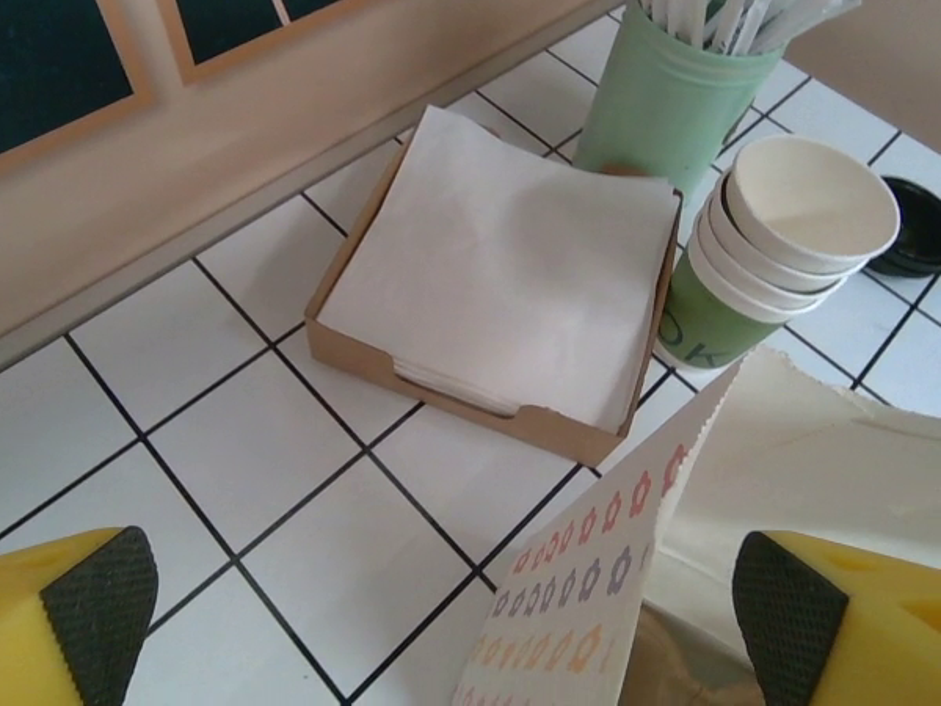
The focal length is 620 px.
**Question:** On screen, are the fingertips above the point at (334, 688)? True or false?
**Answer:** True

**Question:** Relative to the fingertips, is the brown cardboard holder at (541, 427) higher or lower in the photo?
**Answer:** Higher

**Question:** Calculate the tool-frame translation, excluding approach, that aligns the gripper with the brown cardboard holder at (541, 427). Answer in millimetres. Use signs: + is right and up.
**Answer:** (61, -147)

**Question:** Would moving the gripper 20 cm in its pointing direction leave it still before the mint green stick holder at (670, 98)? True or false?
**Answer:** True

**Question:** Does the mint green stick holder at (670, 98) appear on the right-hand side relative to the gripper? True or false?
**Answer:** True

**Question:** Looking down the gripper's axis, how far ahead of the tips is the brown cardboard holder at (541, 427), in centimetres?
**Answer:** 24.4

